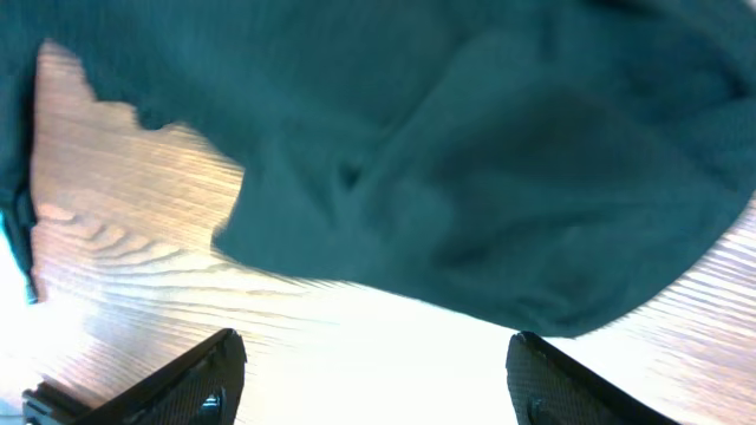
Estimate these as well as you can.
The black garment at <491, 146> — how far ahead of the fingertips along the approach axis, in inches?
5.4 in.

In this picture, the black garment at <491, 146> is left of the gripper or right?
Right.

